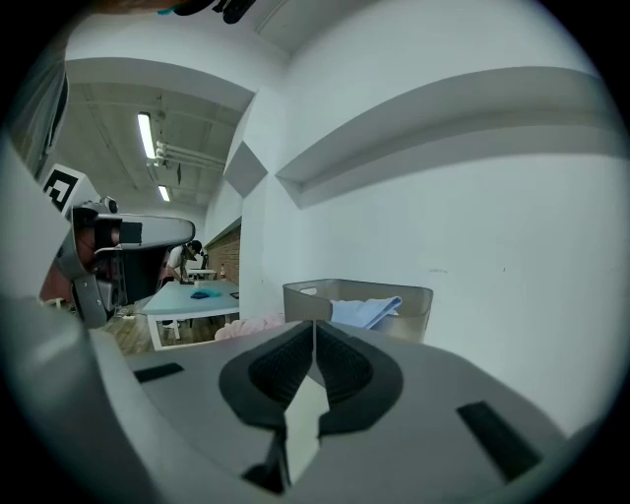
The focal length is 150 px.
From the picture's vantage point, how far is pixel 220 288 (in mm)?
1299

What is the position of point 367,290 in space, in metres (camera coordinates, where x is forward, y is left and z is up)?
(0.462, -0.174, -0.129)

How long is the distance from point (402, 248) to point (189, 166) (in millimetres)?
4165

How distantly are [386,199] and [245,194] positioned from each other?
0.82 m

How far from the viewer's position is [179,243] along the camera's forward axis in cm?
12.6

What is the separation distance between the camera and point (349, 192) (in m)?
0.54

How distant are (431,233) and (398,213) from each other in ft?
0.38

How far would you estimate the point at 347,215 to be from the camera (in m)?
0.54

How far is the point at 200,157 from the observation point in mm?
1920

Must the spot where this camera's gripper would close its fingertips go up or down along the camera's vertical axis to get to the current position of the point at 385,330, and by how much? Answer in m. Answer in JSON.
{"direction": "down", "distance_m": 0.066}

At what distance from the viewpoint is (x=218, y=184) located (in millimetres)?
2701

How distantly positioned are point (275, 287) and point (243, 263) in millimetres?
317

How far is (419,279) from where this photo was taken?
35.4 centimetres

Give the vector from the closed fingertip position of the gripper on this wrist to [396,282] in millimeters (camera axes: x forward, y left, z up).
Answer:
(297, -249, -38)

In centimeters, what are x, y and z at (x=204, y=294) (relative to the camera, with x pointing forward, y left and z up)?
(96.9, 84.7, -33.5)

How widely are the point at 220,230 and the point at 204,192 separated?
2.99m

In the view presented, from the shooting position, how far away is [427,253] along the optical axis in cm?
34.3

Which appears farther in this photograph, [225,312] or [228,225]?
[228,225]

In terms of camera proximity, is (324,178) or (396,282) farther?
(324,178)

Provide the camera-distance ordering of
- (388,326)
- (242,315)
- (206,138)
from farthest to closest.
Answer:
(206,138) → (242,315) → (388,326)

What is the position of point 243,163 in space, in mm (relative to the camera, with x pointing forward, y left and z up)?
(670, 370, 458)

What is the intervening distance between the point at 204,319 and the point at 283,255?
233.6 centimetres

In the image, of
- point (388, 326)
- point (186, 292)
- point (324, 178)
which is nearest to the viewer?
point (388, 326)

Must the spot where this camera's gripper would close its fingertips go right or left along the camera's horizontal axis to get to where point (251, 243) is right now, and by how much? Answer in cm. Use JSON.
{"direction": "left", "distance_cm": 31.7}

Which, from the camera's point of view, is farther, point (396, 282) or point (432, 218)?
point (396, 282)

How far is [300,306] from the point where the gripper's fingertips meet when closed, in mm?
246

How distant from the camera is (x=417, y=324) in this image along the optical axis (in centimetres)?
18.5
